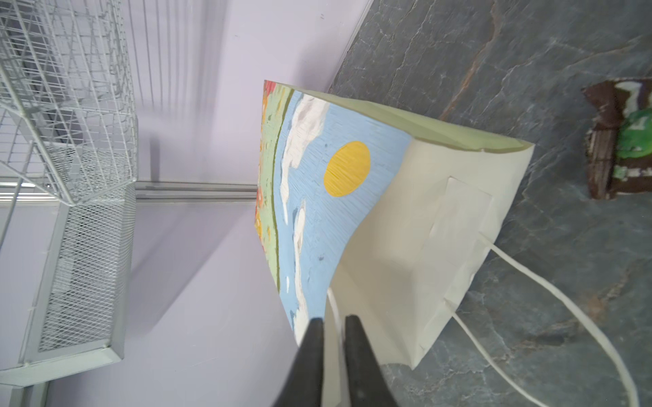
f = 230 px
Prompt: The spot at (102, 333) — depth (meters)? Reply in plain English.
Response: Relative to the camera, the spot at (102, 333) sits at a depth of 0.270 meters.

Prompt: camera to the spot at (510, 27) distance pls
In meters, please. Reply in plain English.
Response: From where the picture was taken, the spot at (510, 27) is about 0.173 meters away.

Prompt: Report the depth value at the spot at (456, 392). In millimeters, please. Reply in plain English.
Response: From where the picture was taken, the spot at (456, 392) is about 211 millimeters away.

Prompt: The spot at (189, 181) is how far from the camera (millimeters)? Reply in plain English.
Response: From the lens, the spot at (189, 181) is about 550 millimeters away.

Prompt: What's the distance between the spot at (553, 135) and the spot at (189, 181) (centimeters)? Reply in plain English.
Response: distance from the spot at (553, 135) to the spot at (189, 181) is roughly 62.6 centimeters

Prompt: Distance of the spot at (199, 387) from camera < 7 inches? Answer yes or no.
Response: No.

